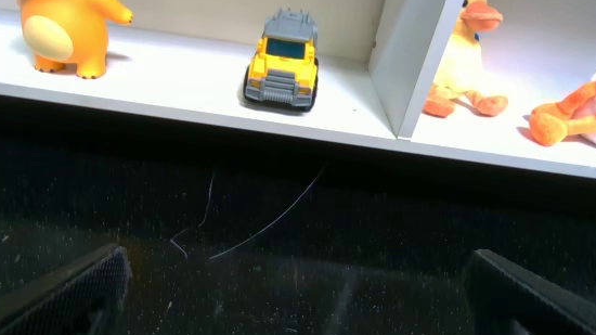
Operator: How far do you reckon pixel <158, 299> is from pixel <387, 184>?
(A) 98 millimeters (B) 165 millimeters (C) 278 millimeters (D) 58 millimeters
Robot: (C)
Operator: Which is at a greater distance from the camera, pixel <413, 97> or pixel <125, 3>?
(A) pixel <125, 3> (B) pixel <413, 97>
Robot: (A)
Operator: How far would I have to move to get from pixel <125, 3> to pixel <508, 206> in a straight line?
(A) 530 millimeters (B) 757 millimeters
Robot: (A)
